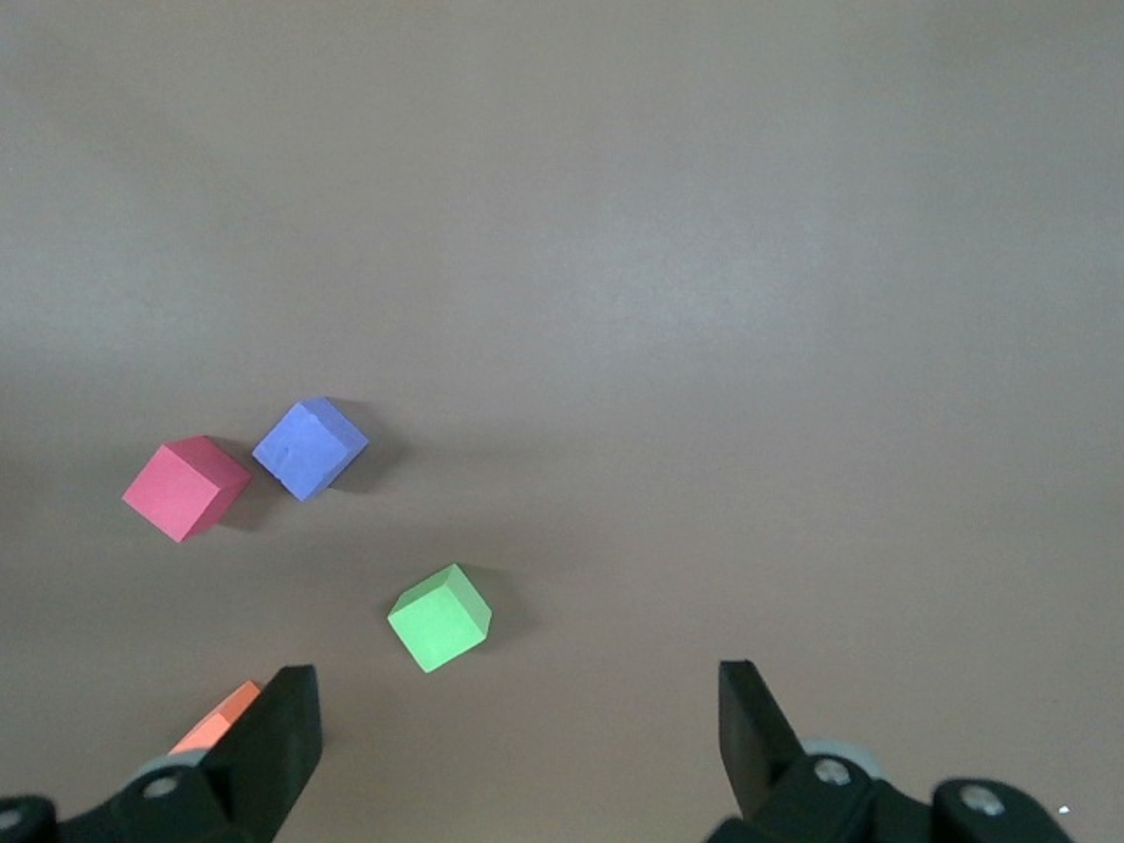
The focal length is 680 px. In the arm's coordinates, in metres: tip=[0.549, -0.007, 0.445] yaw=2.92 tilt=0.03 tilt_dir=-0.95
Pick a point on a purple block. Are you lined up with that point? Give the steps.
Purple block: at (313, 443)
Where the gripper would land: (559, 441)
Gap right in the picture: about -0.198 m
Gap up in the picture: about 0.010 m
Picture right, in the arm's axes = (cos(yaw), sin(yaw)) = (cos(2.92), sin(2.92)) = (-0.976, 0.220)
Picture up, in the arm's axes = (-sin(yaw), cos(yaw)) = (-0.220, -0.976)
Move = gap right * picture right + gap up * picture up = -0.198 * (-0.976, 0.220) + 0.010 * (-0.220, -0.976) = (0.191, -0.053) m
Target = tip + move = (0.549, -0.007) + (0.191, -0.053) = (0.740, -0.060) m
Length of the move = sqrt(0.191^2 + (-0.053)^2) = 0.198 m
Lined up (within 0.02 m)? 0.198 >= 0.02, so no
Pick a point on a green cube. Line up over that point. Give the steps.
Green cube: at (443, 615)
Where the gripper would land: (559, 441)
Gap right in the picture: about -0.097 m
Gap up in the picture: about -0.137 m
Picture right, in the arm's axes = (cos(yaw), sin(yaw)) = (cos(2.92), sin(2.92)) = (-0.976, 0.220)
Picture up, in the arm's axes = (-sin(yaw), cos(yaw)) = (-0.220, -0.976)
Move = gap right * picture right + gap up * picture up = -0.097 * (-0.976, 0.220) + (-0.137) * (-0.220, -0.976) = (0.125, 0.112) m
Target = tip + move = (0.549, -0.007) + (0.125, 0.112) = (0.674, 0.105) m
Length of the move = sqrt(0.125^2 + 0.112^2) = 0.168 m
Lined up already (within 0.02 m)? 0.168 >= 0.02, so no
